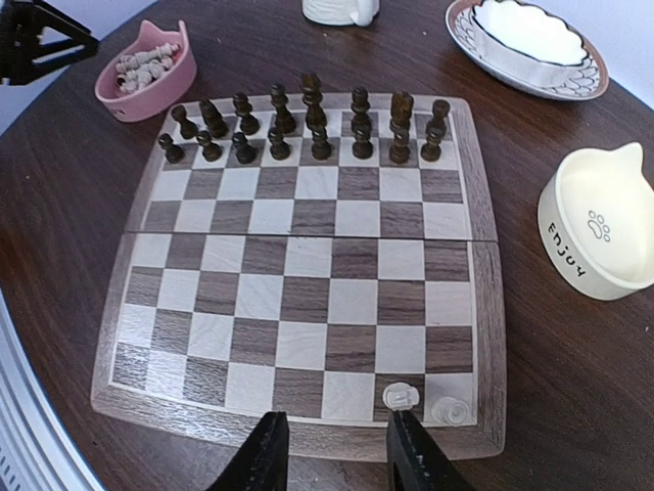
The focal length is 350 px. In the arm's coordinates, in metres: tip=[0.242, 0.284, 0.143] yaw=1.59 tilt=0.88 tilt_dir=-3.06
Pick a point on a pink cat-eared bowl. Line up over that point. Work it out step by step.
Pink cat-eared bowl: at (141, 104)
Going straight down, the gripper lands at: (352, 415)
Error right in the image: about -0.216 m
Error up in the image: about 0.286 m
Image right, in the arm's axes = (cos(yaw), sin(yaw)) = (cos(1.59), sin(1.59)) = (-0.019, 1.000)
Image up, in the arm's axes = (-sin(yaw), cos(yaw)) = (-1.000, -0.019)
Move = error right * image right + error up * image up = -0.216 * (-0.019, 1.000) + 0.286 * (-1.000, -0.019) = (-0.282, -0.221) m
New position = tip + move = (0.242, 0.284) + (-0.282, -0.221) = (-0.040, 0.063) m
Distance to move = sqrt((-0.282)^2 + (-0.221)^2) = 0.358 m
Already lined up (within 0.02 m)? 0.358 >= 0.02, so no
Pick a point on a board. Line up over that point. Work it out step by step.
Board: at (293, 285)
Going straight down, the gripper lands at: (352, 415)
Error right in the image: about -0.035 m
Error up in the image: about 0.083 m
Image right, in the arm's axes = (cos(yaw), sin(yaw)) = (cos(1.59), sin(1.59)) = (-0.019, 1.000)
Image up, in the arm's axes = (-sin(yaw), cos(yaw)) = (-1.000, -0.019)
Move = error right * image right + error up * image up = -0.035 * (-0.019, 1.000) + 0.083 * (-1.000, -0.019) = (-0.082, -0.037) m
New position = tip + move = (0.242, 0.284) + (-0.082, -0.037) = (0.160, 0.247) m
Distance to move = sqrt((-0.082)^2 + (-0.037)^2) = 0.090 m
Already lined up (within 0.02 m)? 0.090 >= 0.02, so no
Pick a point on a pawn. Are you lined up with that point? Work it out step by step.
Pawn: at (212, 150)
Going straight down, the gripper lands at: (352, 415)
Error right in the image: about -0.105 m
Error up in the image: about 0.193 m
Image right, in the arm's axes = (cos(yaw), sin(yaw)) = (cos(1.59), sin(1.59)) = (-0.019, 1.000)
Image up, in the arm's axes = (-sin(yaw), cos(yaw)) = (-1.000, -0.019)
Move = error right * image right + error up * image up = -0.105 * (-0.019, 1.000) + 0.193 * (-1.000, -0.019) = (-0.191, -0.109) m
New position = tip + move = (0.242, 0.284) + (-0.191, -0.109) = (0.051, 0.175) m
Distance to move = sqrt((-0.191)^2 + (-0.109)^2) = 0.220 m
Lined up (within 0.02 m)? 0.220 >= 0.02, so no
